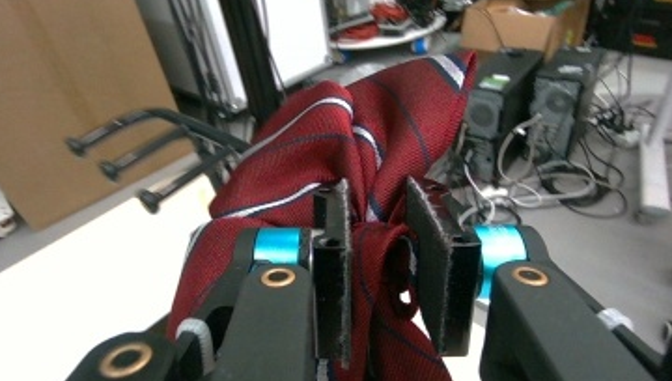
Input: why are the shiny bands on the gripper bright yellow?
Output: the shiny bands are actually blue, not yellow.
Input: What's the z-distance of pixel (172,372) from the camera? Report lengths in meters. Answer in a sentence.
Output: The distance between the lens and pixel (172,372) is 0.05 m.
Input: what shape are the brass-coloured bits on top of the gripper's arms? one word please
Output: round
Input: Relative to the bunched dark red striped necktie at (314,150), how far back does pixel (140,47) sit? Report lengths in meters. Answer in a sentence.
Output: In this image, pixel (140,47) is behind the bunched dark red striped necktie at (314,150) by roughly 1.53 m.
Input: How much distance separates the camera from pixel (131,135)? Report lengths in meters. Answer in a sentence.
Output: The range from the camera to pixel (131,135) is 1.75 m.
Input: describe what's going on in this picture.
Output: a black two-fingered gripper is around a bunched piece of dark red striped fabric above a white surface. behind it there's a black rack with prongs, a big brown panel, and a grey floor with black electronic boxes and lots of tangled cables.
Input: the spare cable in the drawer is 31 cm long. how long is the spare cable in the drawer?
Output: 31 cm
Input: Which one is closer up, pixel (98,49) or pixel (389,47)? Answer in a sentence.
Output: Between pixel (98,49) and pixel (389,47), the lens is nearest to pixel (98,49).
